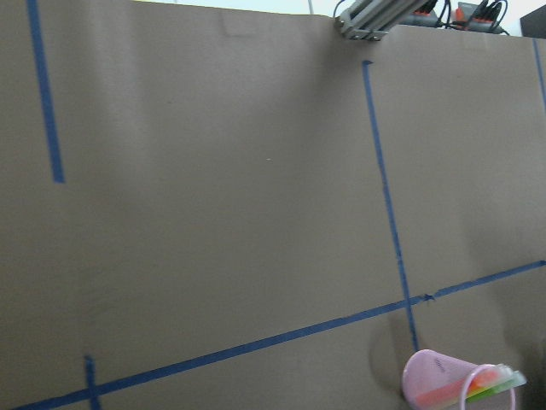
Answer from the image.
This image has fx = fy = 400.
> Identify whichever of the spot at pixel (x=525, y=329) and the spot at pixel (x=317, y=279) lies farther from the camera.
The spot at pixel (x=525, y=329)
> Identify whichever of the spot at pixel (x=364, y=61) and the spot at pixel (x=31, y=237) lies farther from the camera.
The spot at pixel (x=364, y=61)
> What is the depth value of the spot at pixel (x=350, y=366), in cm?
50.2 cm
> How far is the spot at pixel (x=317, y=279) from the spot at pixel (x=364, y=61), in cm?
31.0 cm
> Say the depth of the spot at pixel (x=283, y=172). I need it in cm.
49.1 cm
> Estimate the true distance between the spot at pixel (x=350, y=366) and the spot at pixel (x=283, y=172). I need it in cm.
25.7 cm
> At what distance from the camera does the spot at pixel (x=334, y=45) appear, in cm?
54.0 cm
